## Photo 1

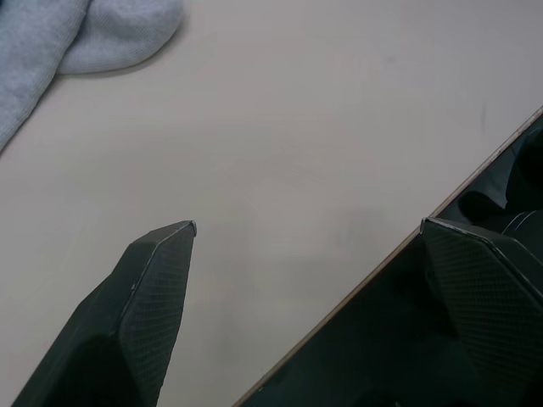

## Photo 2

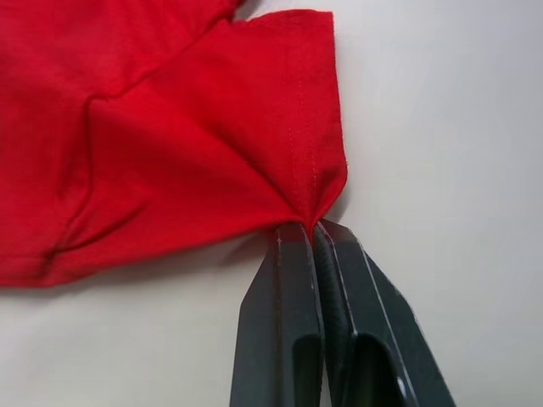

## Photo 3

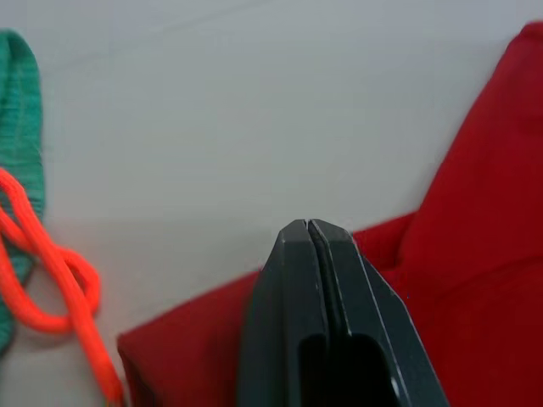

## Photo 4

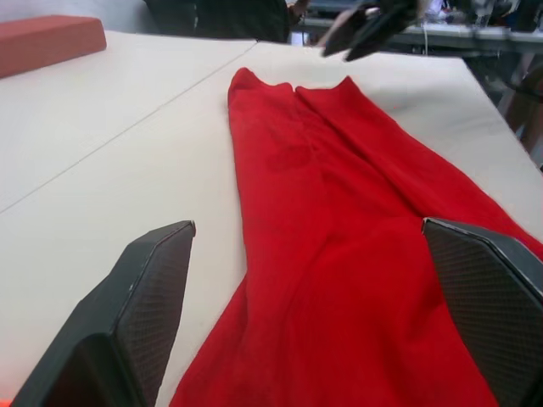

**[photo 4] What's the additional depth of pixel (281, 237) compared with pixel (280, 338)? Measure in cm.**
5.6

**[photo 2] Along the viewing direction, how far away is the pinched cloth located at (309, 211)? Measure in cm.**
9.2

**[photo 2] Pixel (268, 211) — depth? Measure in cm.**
9.6

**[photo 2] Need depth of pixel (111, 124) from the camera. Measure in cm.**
11.7

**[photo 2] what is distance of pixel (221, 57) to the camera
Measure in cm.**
12.7

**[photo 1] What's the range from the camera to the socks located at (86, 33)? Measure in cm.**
21.7

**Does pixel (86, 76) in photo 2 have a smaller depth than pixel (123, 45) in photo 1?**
yes

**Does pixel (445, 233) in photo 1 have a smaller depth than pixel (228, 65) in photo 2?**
yes

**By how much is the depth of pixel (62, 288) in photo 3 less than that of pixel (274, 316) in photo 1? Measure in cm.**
3.7

